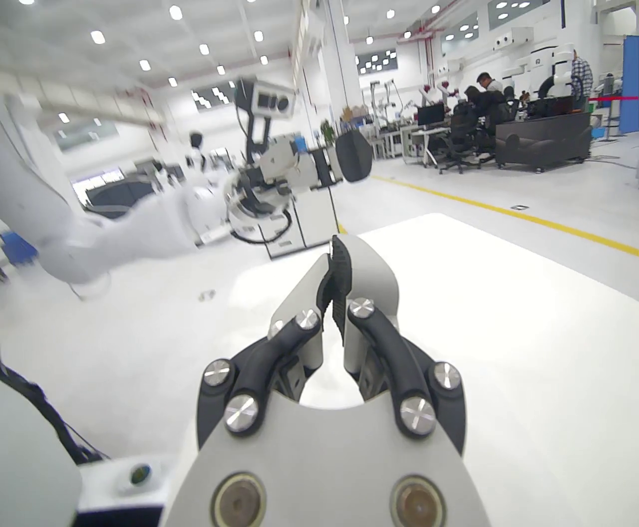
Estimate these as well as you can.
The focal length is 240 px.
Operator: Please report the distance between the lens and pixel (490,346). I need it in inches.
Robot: 11in
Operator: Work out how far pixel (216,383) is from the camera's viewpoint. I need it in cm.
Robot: 7cm
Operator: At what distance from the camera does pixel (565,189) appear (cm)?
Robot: 235cm
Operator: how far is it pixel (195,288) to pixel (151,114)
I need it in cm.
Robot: 534cm
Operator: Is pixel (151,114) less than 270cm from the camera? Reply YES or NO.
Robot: NO
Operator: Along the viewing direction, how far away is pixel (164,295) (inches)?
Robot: 89in
